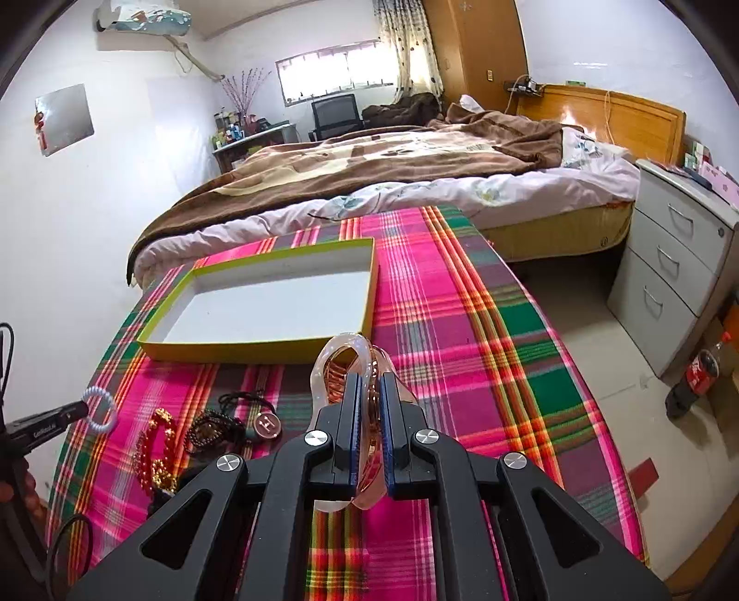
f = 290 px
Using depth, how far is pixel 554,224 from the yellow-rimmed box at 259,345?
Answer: I'd say 82 centimetres.
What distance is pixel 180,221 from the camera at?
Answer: Close to 76 centimetres.
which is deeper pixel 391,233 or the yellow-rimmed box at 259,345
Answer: Pixel 391,233 is farther.
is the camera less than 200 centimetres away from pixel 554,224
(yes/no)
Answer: yes
